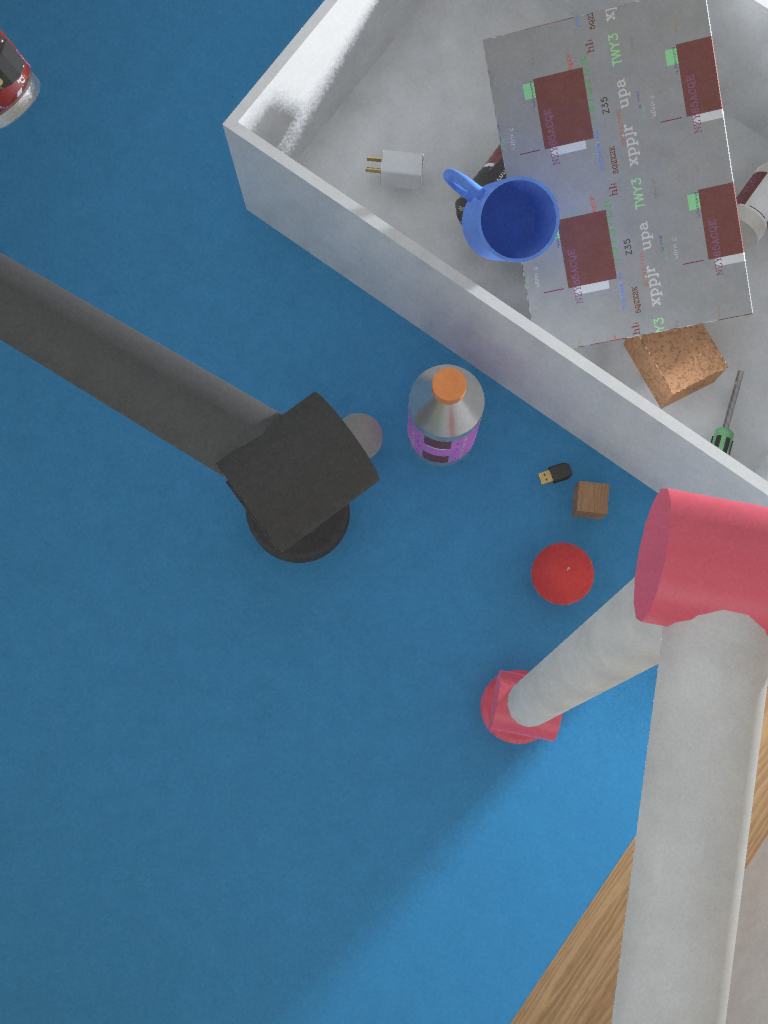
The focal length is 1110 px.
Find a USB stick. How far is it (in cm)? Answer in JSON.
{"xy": [556, 474], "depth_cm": 111.0}
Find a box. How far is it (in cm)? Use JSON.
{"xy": [676, 361], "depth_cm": 108.4}
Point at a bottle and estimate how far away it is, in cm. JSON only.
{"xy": [444, 414], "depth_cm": 99.0}
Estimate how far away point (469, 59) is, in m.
1.205
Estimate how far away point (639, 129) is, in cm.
100.7
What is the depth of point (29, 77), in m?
1.070
